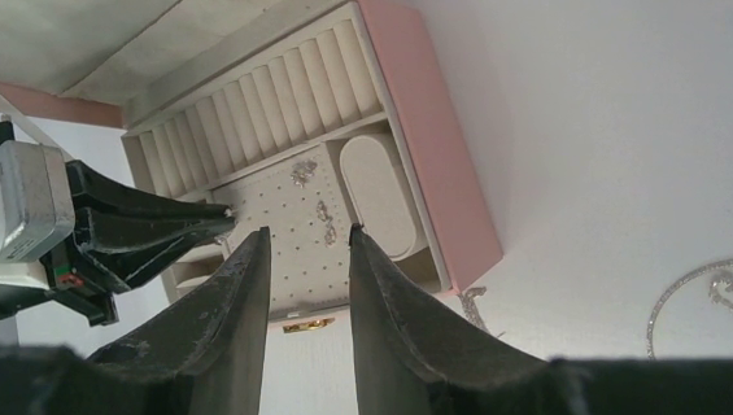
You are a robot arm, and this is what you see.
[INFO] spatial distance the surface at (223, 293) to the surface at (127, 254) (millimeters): 255
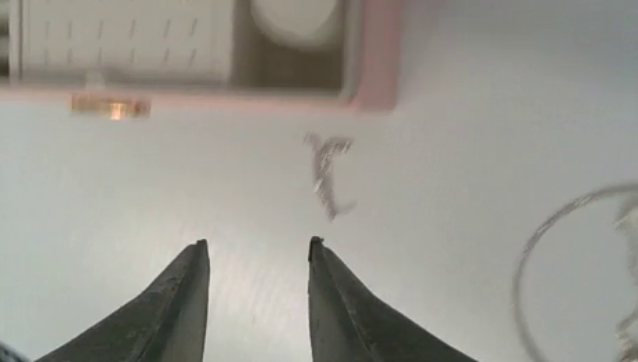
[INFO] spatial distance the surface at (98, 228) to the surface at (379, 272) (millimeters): 167
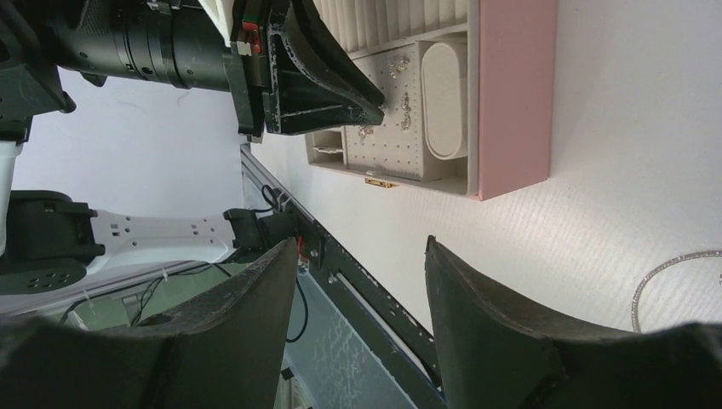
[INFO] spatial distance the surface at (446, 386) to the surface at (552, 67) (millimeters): 223
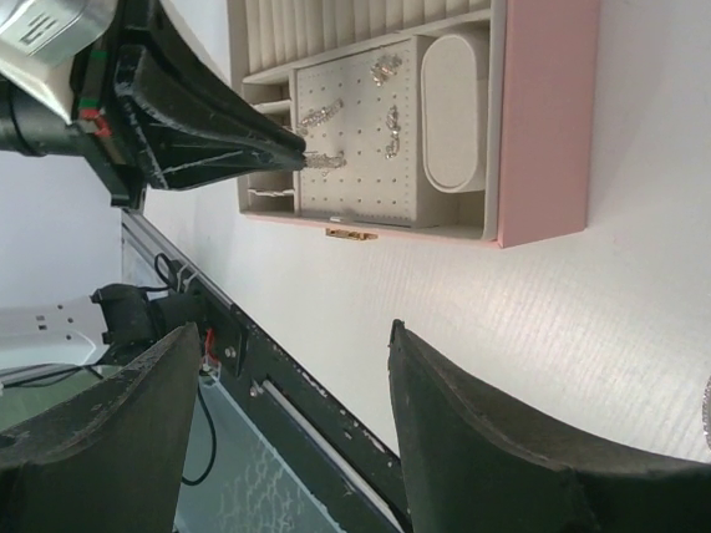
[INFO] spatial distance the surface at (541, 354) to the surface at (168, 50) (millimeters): 264
